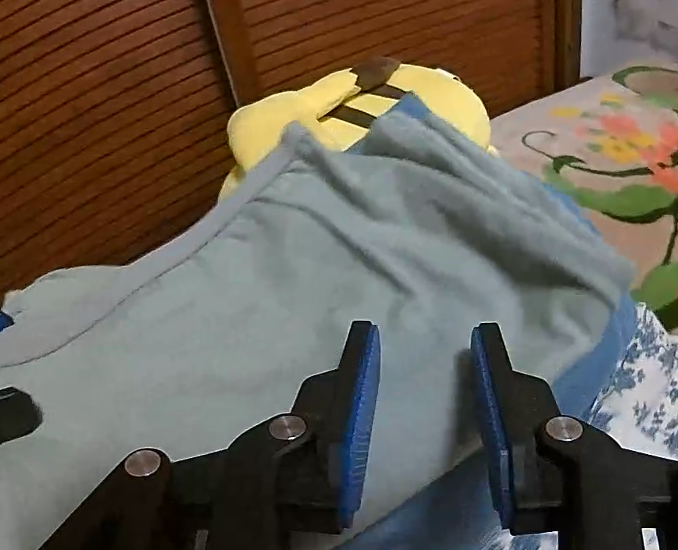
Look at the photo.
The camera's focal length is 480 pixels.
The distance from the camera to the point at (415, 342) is 5.1 in.
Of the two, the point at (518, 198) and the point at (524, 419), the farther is the point at (518, 198).
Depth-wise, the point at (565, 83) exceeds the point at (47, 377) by 34.7 in.
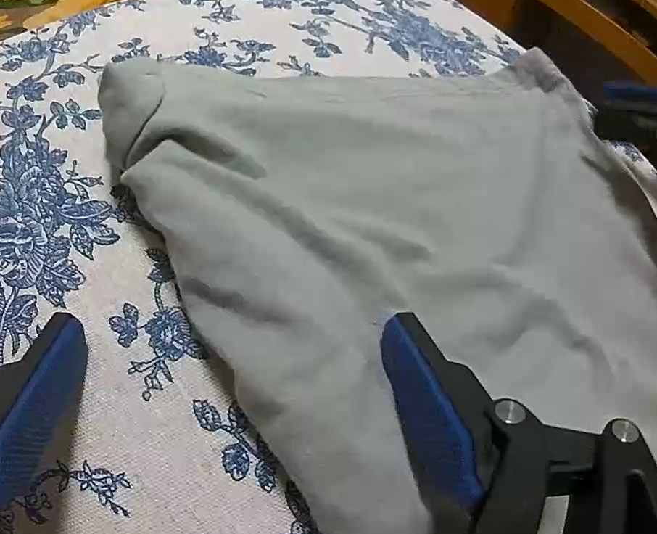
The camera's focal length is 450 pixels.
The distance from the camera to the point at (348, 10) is 9.2 in.
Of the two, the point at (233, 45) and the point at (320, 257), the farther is the point at (233, 45).
